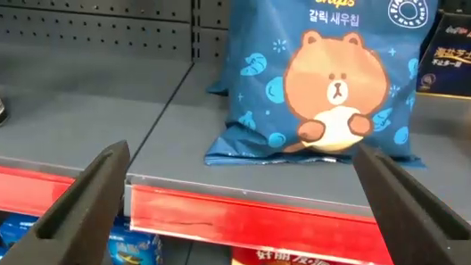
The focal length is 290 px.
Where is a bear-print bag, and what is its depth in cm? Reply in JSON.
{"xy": [318, 80], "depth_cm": 22.2}
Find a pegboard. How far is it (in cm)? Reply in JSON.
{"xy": [141, 37], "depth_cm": 44.6}
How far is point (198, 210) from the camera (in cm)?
23.8
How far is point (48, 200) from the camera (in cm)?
25.5
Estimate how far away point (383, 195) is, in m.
0.101
